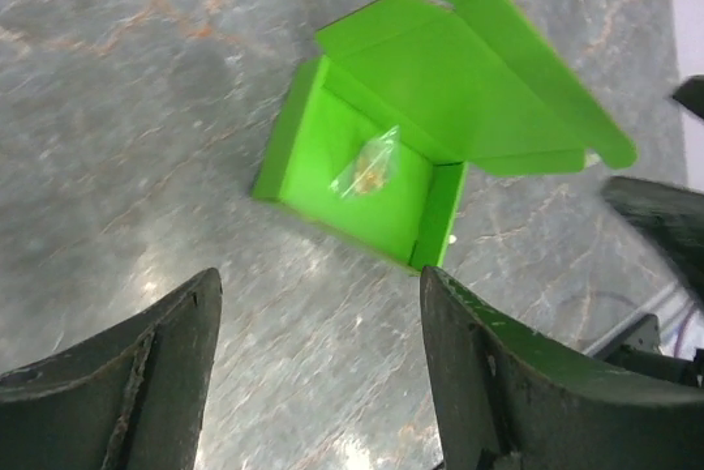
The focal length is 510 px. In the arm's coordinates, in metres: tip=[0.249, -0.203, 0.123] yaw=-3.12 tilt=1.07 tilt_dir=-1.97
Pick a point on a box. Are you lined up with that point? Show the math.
Box: pixel (464, 76)
Spot straight below the gripper: (176, 269)
Offset right in the picture ≈ 0.105 m
Offset up in the picture ≈ 0.090 m
Picture right, in the arm's axes = (cos(yaw), sin(yaw)) = (cos(-3.12), sin(-3.12)) = (-1.000, -0.022)
Picture up, in the arm's axes = (-sin(yaw), cos(yaw)) = (0.022, -1.000)
Move = offset right * picture right + offset up * picture up = 0.105 * (-1.000, -0.022) + 0.090 * (0.022, -1.000) = (-0.103, -0.092) m
Target = tip + move = (0.249, -0.203) + (-0.103, -0.092) = (0.146, -0.295) m
Distance to move = sqrt((-0.103)^2 + (-0.092)^2) = 0.138 m
Lined up (within 0.02 m)? 0.138 >= 0.02, so no
